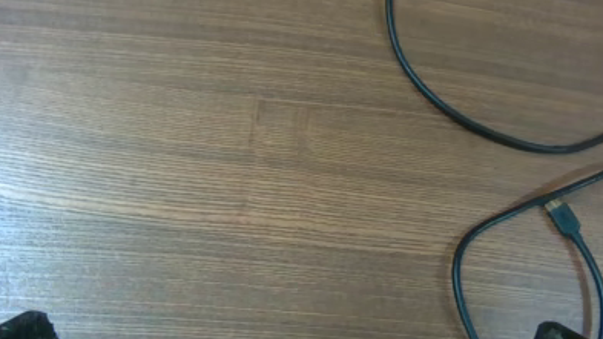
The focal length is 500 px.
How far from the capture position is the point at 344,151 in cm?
36.8

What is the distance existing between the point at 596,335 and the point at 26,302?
387 mm

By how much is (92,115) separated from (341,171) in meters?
0.180

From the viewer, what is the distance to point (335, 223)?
351mm

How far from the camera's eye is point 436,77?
1.317ft

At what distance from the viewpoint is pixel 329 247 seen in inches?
13.57

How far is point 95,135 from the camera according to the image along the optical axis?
0.342 m

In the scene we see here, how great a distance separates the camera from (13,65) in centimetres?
34.8

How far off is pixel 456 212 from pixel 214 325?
190 millimetres

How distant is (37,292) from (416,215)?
0.257 metres

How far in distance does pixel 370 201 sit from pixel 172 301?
152mm

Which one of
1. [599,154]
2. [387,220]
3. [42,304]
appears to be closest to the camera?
[42,304]

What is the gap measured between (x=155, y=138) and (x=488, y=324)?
0.873ft

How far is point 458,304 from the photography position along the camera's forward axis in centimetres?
34.3

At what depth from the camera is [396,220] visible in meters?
0.359

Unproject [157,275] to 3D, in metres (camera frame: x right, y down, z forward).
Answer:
(-0.093, 0.068, 0.321)

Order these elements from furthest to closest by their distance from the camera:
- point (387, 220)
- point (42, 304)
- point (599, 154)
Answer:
point (599, 154), point (387, 220), point (42, 304)

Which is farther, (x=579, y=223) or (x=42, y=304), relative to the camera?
(x=579, y=223)

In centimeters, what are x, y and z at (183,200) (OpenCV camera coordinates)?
(-8.0, 2.1, 33.8)

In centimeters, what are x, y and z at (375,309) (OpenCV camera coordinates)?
(5.0, 9.4, 33.7)

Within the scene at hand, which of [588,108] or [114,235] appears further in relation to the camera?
[588,108]

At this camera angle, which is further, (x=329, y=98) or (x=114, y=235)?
(x=329, y=98)

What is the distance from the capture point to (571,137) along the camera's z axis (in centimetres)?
40.5
